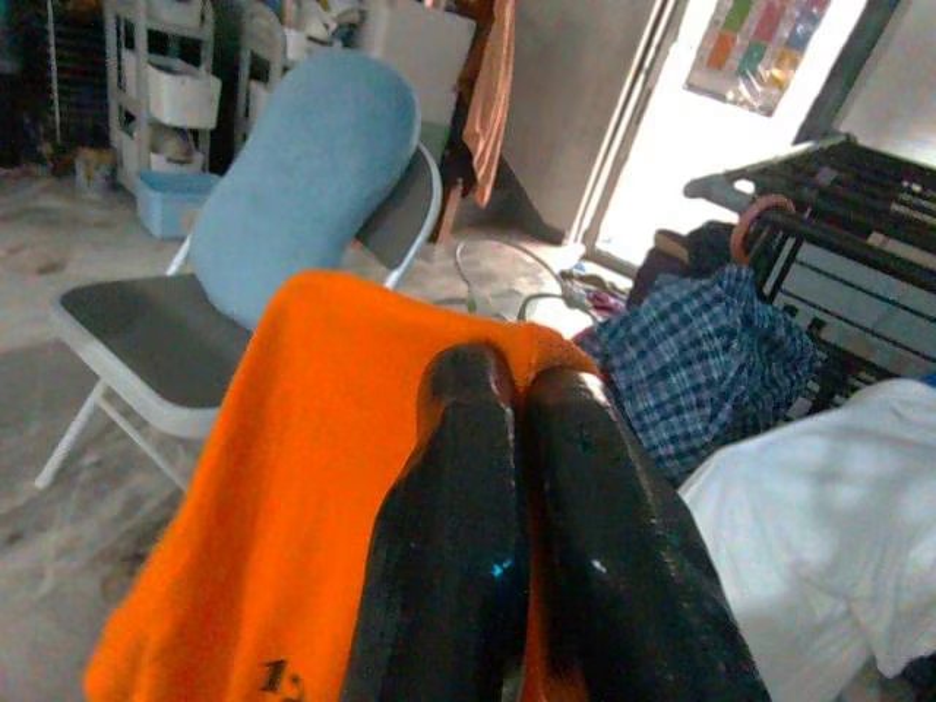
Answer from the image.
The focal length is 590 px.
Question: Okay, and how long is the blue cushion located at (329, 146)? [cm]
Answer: 46.3 cm end to end.

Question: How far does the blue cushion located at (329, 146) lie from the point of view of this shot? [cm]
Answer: The camera is 90.2 cm from the blue cushion located at (329, 146).

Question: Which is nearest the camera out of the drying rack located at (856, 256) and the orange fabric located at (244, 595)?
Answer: the orange fabric

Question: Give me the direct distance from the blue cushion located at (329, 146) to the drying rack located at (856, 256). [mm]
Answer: I'd say 715 mm.

